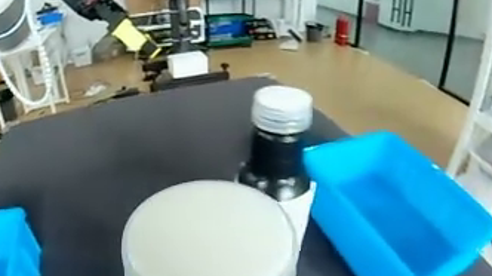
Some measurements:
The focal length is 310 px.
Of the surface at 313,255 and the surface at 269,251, the surface at 313,255 is lower.
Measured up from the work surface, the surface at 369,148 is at 5.7 centimetres.
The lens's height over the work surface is 27.8 centimetres.
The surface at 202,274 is 22.0 centimetres above the work surface.
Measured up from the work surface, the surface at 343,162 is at 4.4 centimetres.
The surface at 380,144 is 5.9 centimetres above the work surface.
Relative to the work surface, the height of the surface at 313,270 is 0.0 centimetres.
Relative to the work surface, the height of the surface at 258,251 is 22.0 centimetres.
